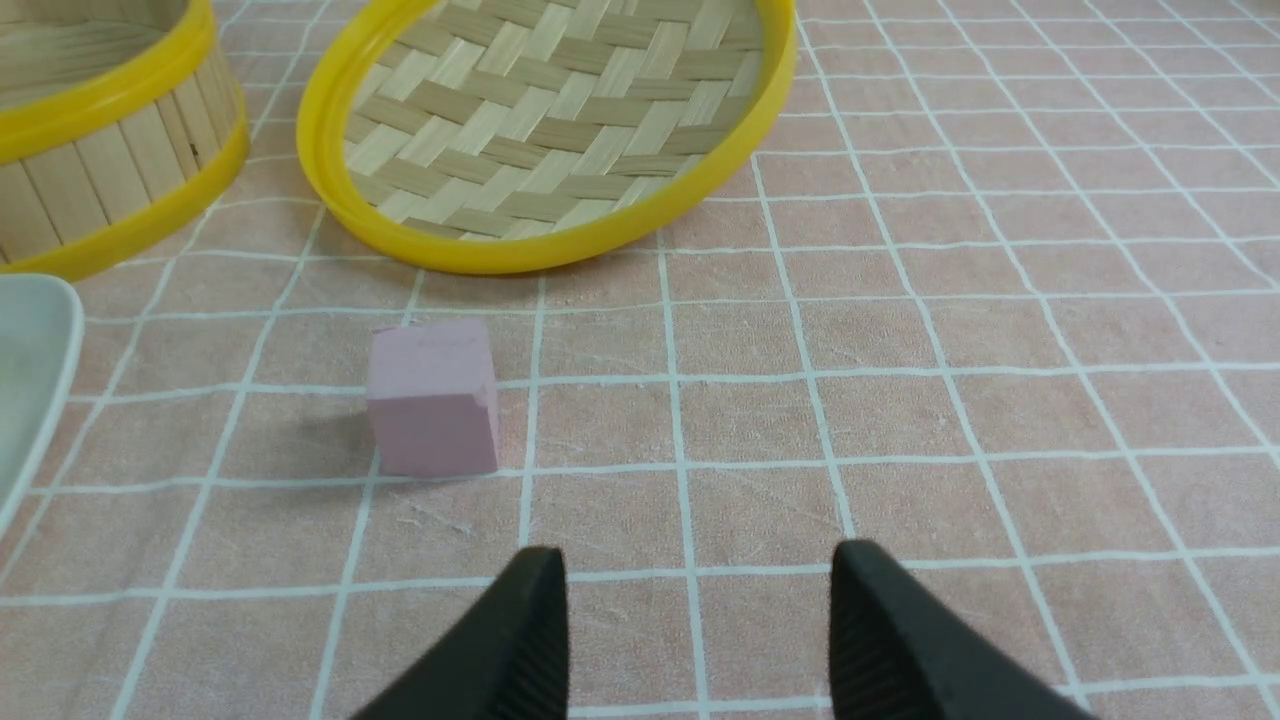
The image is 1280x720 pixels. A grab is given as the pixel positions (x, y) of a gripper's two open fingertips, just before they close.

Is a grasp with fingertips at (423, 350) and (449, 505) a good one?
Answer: Yes

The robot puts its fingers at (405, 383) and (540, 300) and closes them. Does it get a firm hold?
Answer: No

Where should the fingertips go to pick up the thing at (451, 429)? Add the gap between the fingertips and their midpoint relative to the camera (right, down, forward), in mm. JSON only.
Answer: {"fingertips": [[349, 428], [533, 409]], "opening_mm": 58, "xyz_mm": [-69, 13, 290]}

